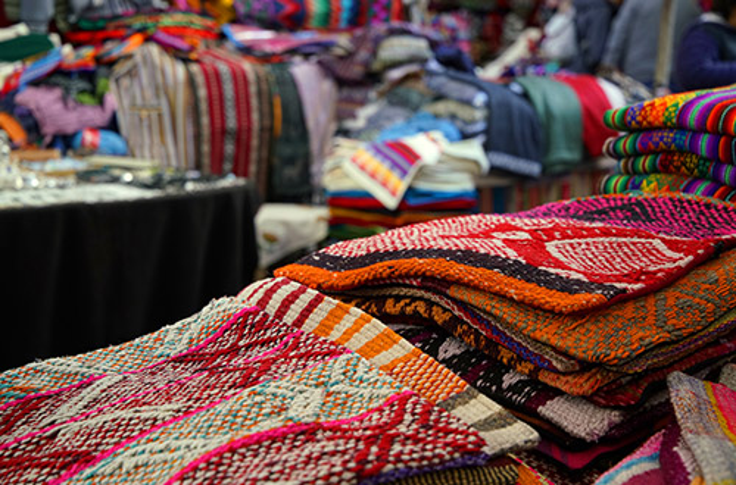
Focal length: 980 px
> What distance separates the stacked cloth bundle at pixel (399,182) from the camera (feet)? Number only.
7.5
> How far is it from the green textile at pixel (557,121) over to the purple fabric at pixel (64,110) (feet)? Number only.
4.8
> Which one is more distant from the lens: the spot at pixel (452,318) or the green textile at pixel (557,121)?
green textile at pixel (557,121)
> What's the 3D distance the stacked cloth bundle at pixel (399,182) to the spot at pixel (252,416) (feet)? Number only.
3.8
